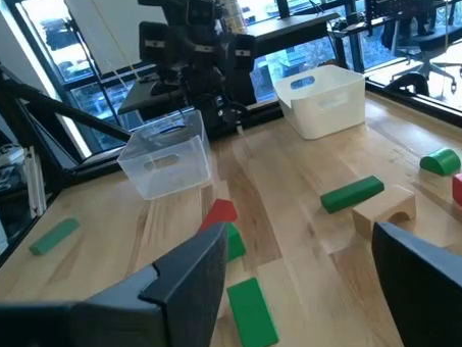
Can you tell how far the plain wood block located at [394, 202] is from the camera?
0.341 meters
How far ahead of the fingertips, in the direction they point, is the small green wooden block located at [442, 162]?
0.291 meters
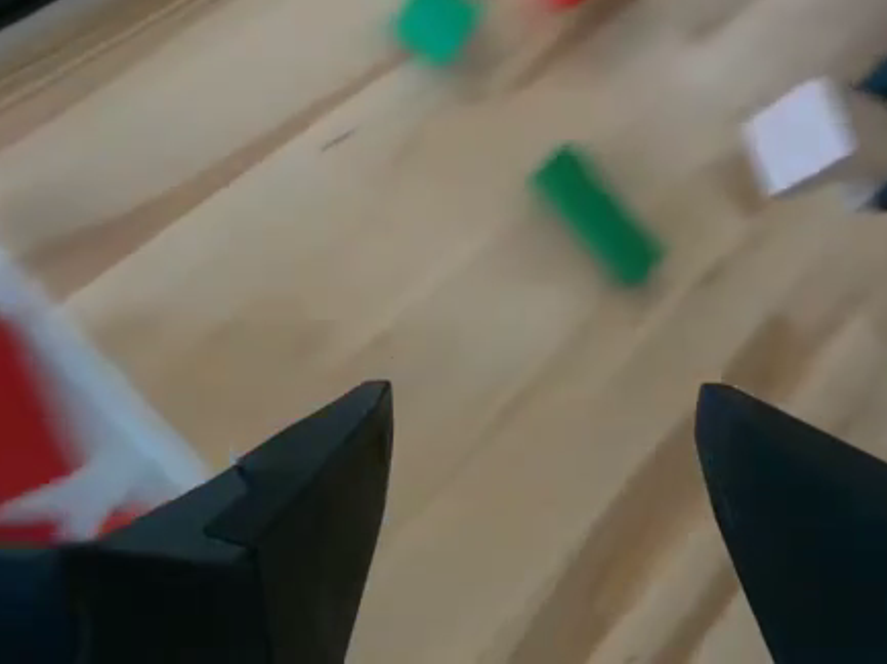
Can you tell how far the cube located at [439, 17] is from the camera?
0.302 meters
How far ahead of the fingertips, in the direction they point, is the plain light-wood block located at [830, 134]?
0.119 meters
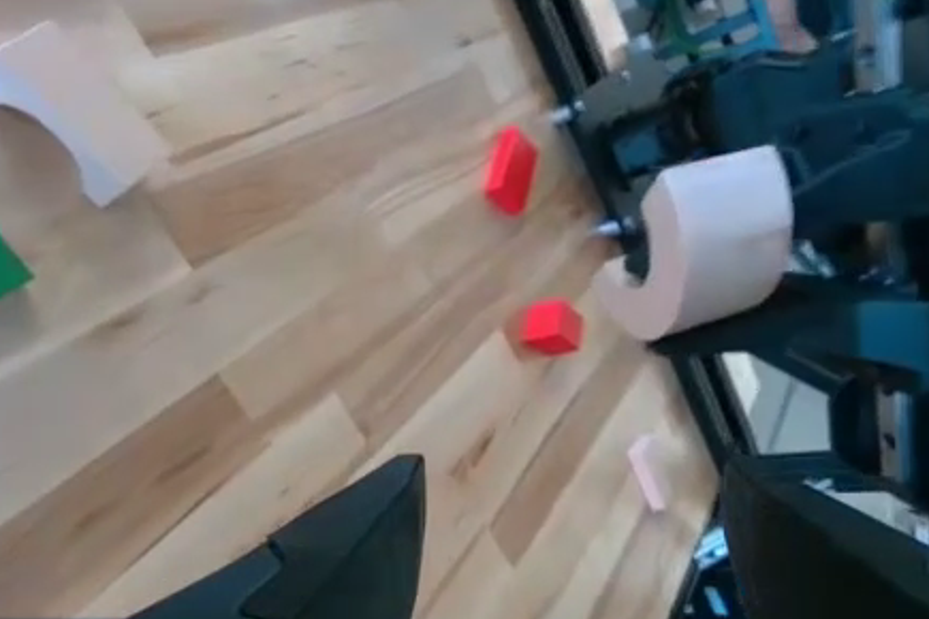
Can you tell how far the plain light-wood block located at [33, 77] is from the camera?
0.253 meters
How far ahead of the fingertips, in the direction they point, is the red painted block located at [515, 152]?
0.442 meters
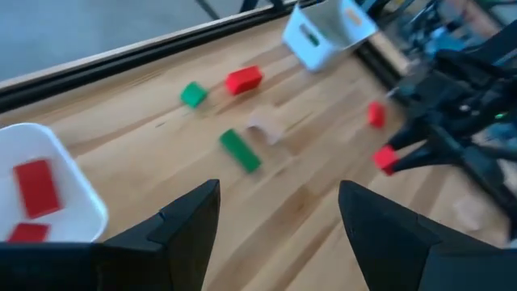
Can you tell how far the cube located at [195, 94] is from the camera?
0.423 meters
